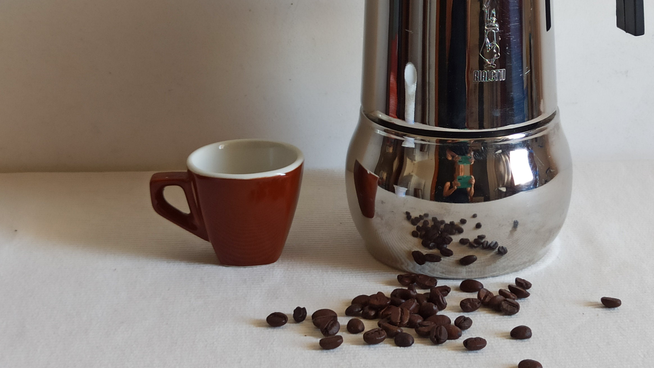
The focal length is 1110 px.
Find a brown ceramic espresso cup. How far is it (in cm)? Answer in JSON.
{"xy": [237, 198], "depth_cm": 56.5}
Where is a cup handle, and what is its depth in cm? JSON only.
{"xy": [171, 210], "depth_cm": 58.4}
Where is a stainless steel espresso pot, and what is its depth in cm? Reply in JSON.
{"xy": [467, 51], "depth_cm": 54.2}
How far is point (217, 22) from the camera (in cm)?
67.8
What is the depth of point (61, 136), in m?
0.69
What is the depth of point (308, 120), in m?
0.70
